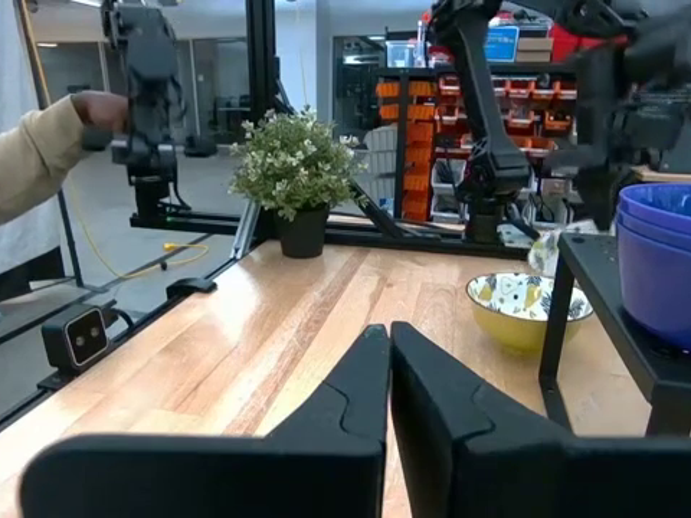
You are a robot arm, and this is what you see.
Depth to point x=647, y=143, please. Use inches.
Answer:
20.3 inches
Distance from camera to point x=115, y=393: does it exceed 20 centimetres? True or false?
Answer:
true
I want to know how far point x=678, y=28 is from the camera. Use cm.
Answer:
46.6 centimetres
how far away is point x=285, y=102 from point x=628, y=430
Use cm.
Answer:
64.1 centimetres
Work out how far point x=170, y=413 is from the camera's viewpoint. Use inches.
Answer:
14.7 inches
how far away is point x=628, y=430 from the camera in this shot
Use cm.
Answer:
36.5 centimetres
